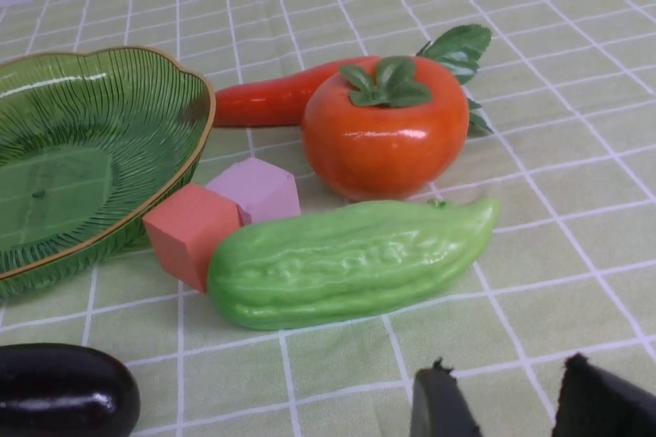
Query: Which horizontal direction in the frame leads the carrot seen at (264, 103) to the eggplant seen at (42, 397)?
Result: Left
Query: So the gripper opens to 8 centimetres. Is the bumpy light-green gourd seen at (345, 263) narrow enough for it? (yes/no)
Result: Yes
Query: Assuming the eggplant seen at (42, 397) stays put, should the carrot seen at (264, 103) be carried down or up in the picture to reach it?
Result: Down
